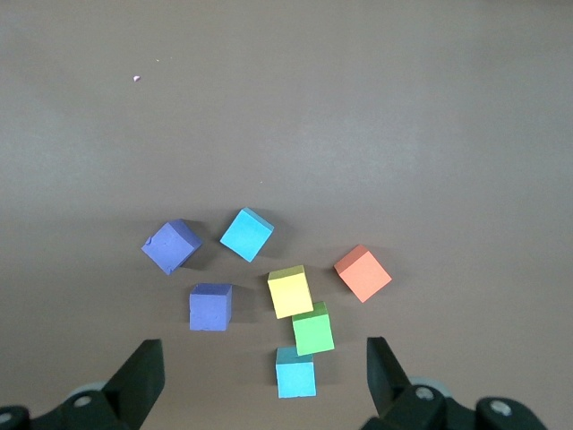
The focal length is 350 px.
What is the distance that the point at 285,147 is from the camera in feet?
1.89

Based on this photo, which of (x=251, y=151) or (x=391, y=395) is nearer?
(x=391, y=395)

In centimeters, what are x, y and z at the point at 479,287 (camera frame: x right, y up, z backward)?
(32.9, -12.2, -59.4)

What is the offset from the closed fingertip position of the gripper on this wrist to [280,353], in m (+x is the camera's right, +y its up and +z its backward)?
(-0.003, -0.175, -0.429)

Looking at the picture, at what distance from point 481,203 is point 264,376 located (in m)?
0.48

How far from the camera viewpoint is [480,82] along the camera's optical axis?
1.832 feet

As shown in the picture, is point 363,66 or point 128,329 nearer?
point 363,66

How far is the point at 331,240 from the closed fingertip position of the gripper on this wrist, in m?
0.44

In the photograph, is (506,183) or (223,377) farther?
(223,377)

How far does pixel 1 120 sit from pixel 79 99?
0.453 ft

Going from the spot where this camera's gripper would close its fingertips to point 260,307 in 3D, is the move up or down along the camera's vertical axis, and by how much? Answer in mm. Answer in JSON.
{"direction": "down", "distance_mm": 100}

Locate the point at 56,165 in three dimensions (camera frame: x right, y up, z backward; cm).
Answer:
(-39.5, 8.7, -58.4)

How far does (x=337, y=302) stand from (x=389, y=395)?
497 millimetres

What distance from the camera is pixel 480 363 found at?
1.996 ft

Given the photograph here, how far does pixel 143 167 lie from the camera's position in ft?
1.91

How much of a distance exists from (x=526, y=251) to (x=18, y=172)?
879mm

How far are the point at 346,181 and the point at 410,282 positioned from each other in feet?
0.68

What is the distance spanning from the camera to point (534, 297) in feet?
1.95

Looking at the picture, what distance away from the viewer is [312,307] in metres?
0.59

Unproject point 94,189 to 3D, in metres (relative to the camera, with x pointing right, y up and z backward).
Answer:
(-0.332, 0.046, -0.588)

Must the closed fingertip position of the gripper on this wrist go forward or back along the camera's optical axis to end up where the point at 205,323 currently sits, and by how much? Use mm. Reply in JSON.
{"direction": "forward", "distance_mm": 380}

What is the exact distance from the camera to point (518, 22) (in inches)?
21.55

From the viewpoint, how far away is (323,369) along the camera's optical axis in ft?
2.02

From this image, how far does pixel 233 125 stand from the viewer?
57.4 cm

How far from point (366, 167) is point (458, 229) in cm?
18.9
